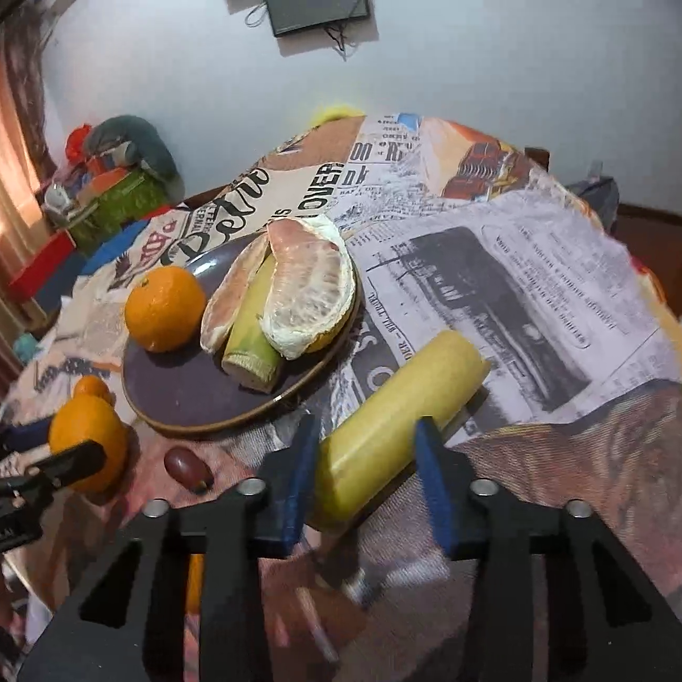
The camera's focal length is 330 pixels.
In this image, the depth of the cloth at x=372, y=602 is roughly 4.0 in.
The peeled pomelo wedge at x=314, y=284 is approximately 1.9 in in width.
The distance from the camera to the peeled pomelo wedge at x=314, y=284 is 7.2 in.
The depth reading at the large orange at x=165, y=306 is 7.3 in.
